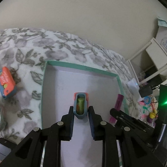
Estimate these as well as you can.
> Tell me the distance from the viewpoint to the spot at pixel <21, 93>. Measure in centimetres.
13 centimetres or so.
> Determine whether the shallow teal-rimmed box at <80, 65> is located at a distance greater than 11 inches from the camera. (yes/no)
No.
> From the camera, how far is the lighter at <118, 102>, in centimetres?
It's 19 centimetres away.
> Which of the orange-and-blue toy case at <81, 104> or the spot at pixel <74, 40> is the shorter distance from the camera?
The orange-and-blue toy case at <81, 104> sits closer.
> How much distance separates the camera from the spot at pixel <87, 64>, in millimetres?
Roughly 254 millimetres from the viewpoint.
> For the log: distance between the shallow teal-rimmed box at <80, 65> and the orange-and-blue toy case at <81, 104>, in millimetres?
I'd say 116 millimetres.
